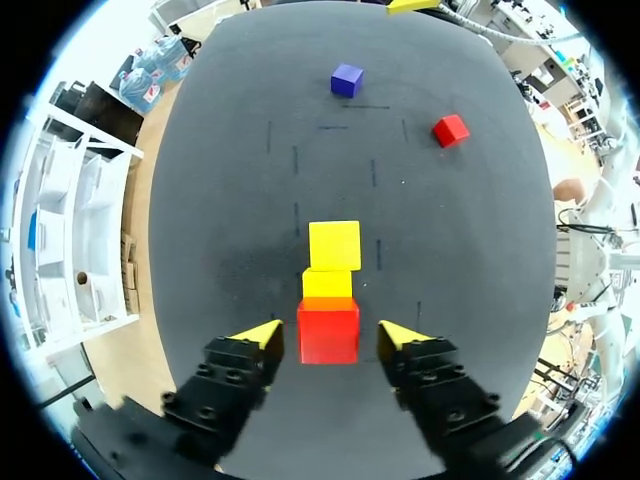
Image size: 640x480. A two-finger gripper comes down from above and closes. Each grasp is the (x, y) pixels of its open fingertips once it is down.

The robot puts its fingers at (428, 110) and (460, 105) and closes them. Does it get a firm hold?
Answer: No

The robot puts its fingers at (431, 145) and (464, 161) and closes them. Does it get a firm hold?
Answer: No

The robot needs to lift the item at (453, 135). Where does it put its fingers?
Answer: [[430, 133], [463, 146]]

